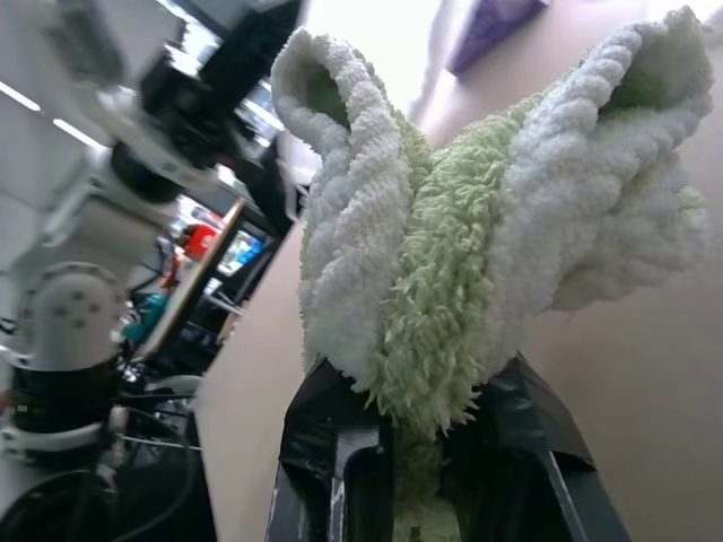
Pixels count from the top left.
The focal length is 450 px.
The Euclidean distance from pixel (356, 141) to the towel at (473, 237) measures 25 mm.
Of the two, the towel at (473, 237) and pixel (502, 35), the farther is pixel (502, 35).
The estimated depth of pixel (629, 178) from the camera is 64 mm.
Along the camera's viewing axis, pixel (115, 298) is 289 mm out.
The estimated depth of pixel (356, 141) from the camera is 70 mm.
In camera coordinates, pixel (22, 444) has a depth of 286 mm.
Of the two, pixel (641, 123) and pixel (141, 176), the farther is pixel (141, 176).
